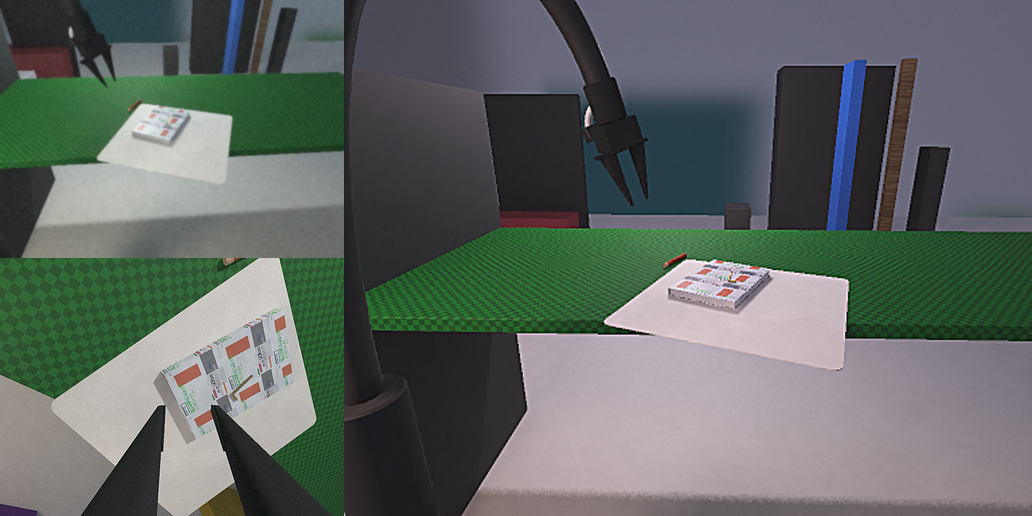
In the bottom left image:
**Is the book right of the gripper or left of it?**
Right.

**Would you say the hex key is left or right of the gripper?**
Right.

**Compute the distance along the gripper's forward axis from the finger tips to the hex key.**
About 21 centimeters.

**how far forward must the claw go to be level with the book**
About 21 centimeters.

